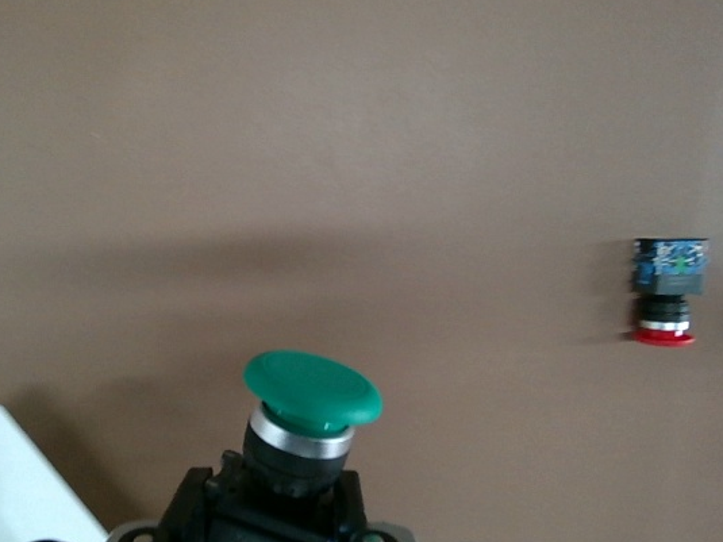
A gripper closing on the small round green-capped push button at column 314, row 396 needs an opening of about 40 millimetres.
